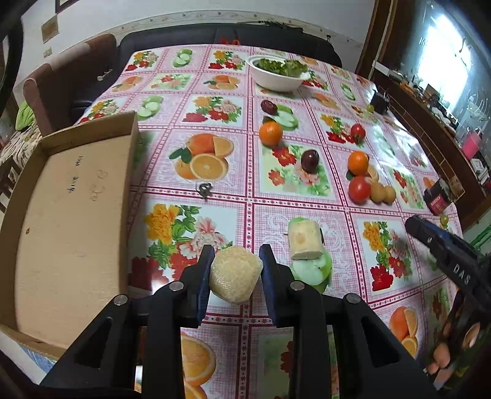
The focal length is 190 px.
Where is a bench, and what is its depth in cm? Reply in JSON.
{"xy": [307, 196], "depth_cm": 21.2}
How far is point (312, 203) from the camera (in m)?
0.207
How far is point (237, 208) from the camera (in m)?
0.195
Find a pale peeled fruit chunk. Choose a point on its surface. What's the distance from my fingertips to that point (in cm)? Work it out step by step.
Where the fingertips would meet: pixel (235, 250), depth ≈ 13.1 cm
Pale peeled fruit chunk: pixel (235, 278), depth ≈ 9.7 cm
Ahead = object depth - fingertip depth = 9.7 - 13.1 = -3.4 cm
Right of the fingertips ≈ 0.0 cm
Down from the fingertips ≈ 0.7 cm
Straight-line distance = √(ahead² + right² + down²) = √((-3.4)² + 0.0² + 0.7²) = 3.5 cm
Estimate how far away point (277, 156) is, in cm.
24.6
